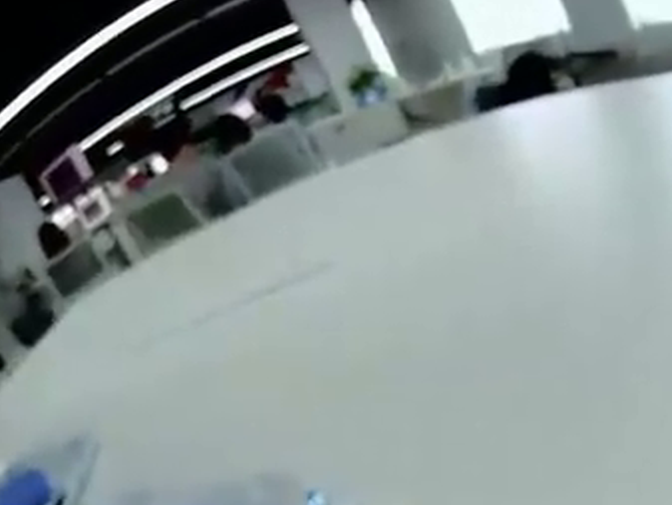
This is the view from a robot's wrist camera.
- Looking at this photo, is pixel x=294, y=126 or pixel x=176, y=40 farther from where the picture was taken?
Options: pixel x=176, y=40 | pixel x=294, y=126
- pixel x=176, y=40
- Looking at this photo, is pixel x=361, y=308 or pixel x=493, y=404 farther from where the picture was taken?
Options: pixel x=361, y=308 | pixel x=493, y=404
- pixel x=361, y=308
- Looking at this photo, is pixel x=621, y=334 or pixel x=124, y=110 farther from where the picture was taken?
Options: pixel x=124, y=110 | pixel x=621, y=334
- pixel x=124, y=110
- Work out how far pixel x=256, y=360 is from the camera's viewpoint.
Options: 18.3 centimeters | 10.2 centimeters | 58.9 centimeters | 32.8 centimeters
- 32.8 centimeters
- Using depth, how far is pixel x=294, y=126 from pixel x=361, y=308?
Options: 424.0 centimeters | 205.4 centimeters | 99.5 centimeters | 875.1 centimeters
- 205.4 centimeters
